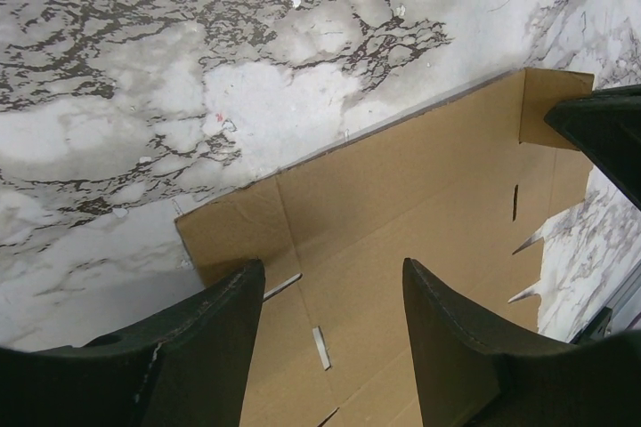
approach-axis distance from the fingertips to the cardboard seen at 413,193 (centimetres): 6
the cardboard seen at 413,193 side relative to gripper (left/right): right
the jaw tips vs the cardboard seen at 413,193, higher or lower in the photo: lower
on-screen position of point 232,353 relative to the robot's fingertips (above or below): below
